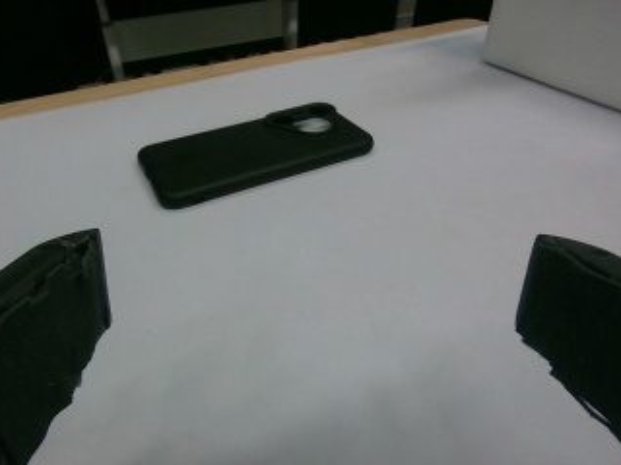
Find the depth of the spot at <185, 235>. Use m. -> Maybe 0.242 m.
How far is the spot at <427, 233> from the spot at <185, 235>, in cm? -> The distance is about 14.2 cm.
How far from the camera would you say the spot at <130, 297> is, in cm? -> It's about 20.4 cm away.
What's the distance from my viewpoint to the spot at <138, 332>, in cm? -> It's 18.9 cm away.
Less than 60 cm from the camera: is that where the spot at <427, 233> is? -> yes
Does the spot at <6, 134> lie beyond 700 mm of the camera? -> no
